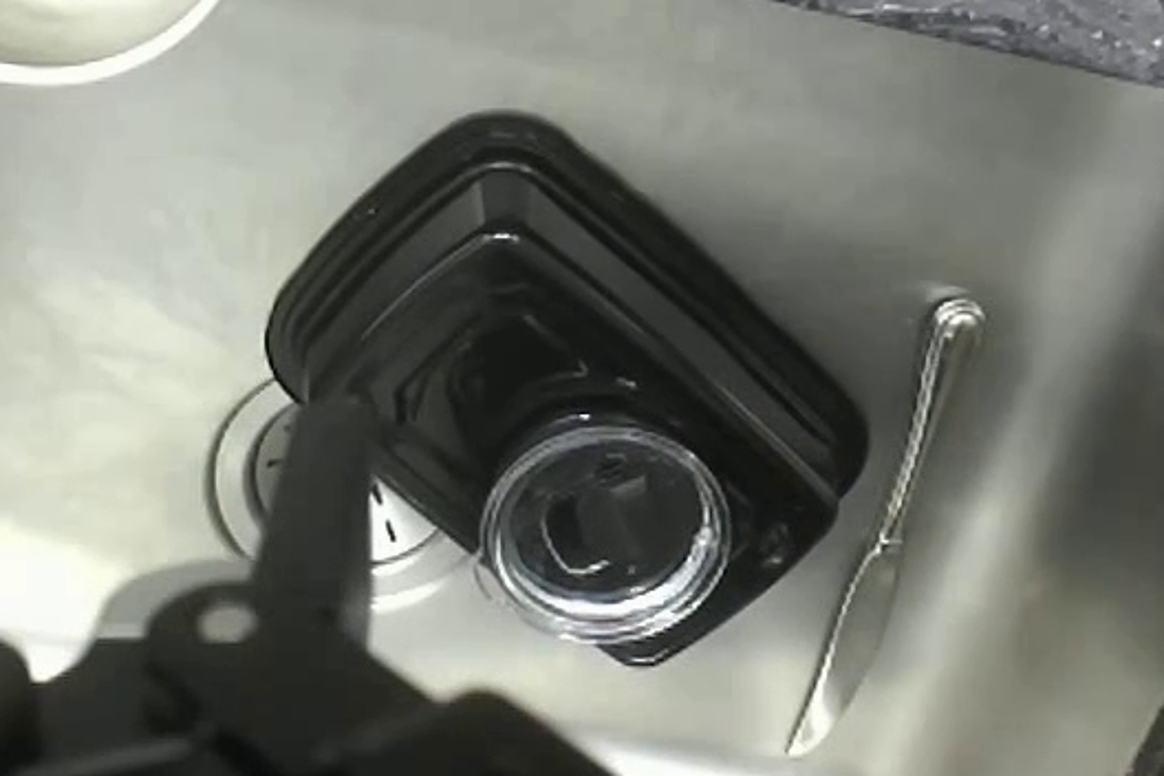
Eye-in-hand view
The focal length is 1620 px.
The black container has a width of 137mm.
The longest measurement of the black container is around 204mm.
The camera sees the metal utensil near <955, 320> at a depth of 599mm.
